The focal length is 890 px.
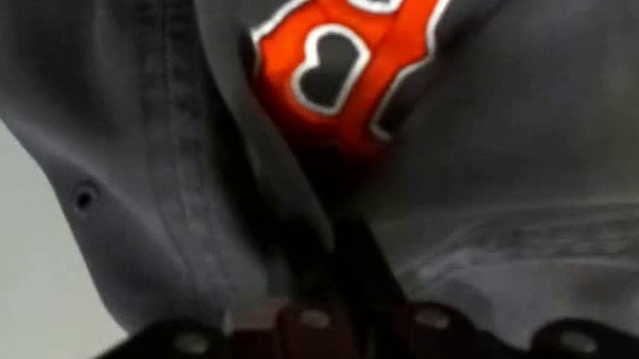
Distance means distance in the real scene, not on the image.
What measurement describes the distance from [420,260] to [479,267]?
0.035 ft

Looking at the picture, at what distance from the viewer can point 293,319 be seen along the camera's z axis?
0.13m

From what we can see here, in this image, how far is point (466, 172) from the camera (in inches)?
6.74

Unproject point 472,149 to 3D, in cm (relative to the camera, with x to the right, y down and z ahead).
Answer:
(2.7, -0.5, 17.1)

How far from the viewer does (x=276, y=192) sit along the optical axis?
0.559 ft

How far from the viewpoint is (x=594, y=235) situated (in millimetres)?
175

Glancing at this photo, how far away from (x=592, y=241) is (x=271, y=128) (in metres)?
0.06

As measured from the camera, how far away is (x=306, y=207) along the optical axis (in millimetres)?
168

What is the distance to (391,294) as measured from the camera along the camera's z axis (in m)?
0.14

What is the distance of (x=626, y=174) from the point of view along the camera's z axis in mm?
175

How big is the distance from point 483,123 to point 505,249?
24 millimetres

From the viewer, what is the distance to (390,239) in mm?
172

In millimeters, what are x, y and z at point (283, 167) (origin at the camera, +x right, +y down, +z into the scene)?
(-7, -2, 169)

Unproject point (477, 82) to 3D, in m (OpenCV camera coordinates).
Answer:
(0.028, -0.018, 0.171)

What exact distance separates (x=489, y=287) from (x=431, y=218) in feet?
0.06

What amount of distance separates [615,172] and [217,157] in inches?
2.89

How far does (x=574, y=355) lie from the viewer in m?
0.12
